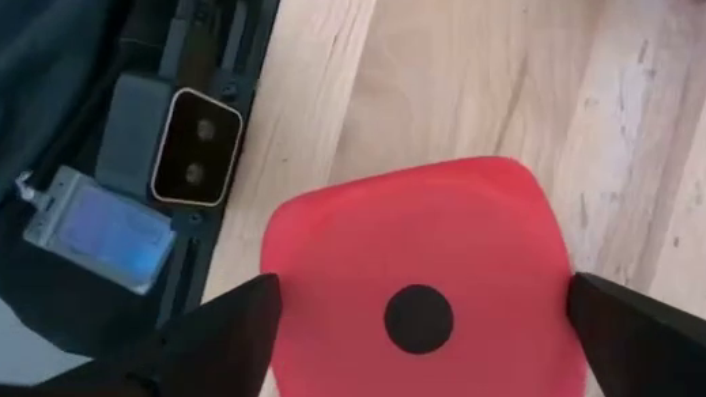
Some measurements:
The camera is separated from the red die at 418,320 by ten centimetres.
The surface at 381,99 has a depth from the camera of eighteen centimetres.
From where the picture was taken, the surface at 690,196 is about fifteen centimetres away.
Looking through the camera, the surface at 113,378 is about six centimetres away.
